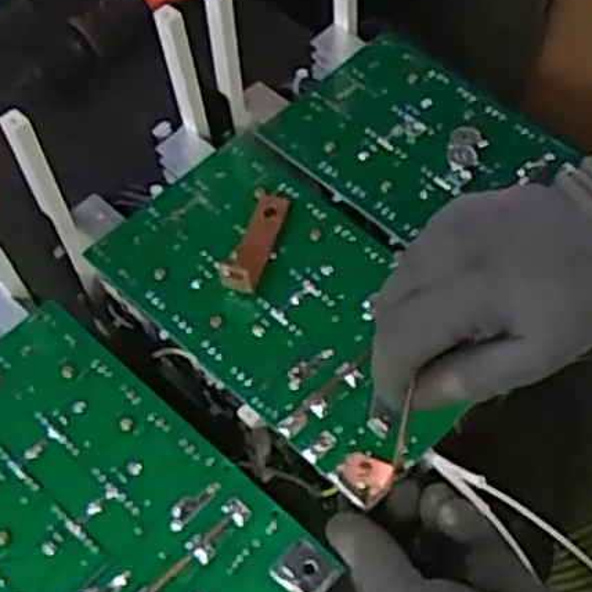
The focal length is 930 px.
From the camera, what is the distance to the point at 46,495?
47.3 centimetres

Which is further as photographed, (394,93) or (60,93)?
(60,93)

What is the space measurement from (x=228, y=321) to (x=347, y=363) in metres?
0.071

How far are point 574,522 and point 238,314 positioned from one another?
2.183 ft

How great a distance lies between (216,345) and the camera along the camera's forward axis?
0.511 meters

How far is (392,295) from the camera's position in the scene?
399 mm

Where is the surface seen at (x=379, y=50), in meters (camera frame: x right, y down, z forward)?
(0.056, -0.165, 0.618)

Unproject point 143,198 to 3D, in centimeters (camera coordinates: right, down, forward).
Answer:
(-9.5, -6.1, 58.4)

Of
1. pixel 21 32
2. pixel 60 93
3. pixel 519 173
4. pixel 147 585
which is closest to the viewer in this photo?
pixel 147 585

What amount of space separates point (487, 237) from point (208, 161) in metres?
0.242

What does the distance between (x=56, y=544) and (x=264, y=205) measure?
0.224m

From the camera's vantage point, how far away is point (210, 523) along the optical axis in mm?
459

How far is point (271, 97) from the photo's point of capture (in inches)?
24.28

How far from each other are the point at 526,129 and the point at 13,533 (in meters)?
0.378

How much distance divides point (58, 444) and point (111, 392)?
0.124 ft

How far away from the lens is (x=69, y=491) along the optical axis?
474mm

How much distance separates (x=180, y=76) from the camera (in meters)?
0.561

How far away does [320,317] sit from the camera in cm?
51.8

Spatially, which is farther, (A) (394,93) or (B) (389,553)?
(A) (394,93)

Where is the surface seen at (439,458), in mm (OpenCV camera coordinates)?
(73, 83, 470)

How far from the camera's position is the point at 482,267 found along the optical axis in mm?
377

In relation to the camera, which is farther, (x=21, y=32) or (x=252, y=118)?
(x=21, y=32)

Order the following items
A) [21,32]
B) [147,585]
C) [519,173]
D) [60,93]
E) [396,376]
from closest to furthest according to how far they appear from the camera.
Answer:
[396,376] < [147,585] < [519,173] < [60,93] < [21,32]
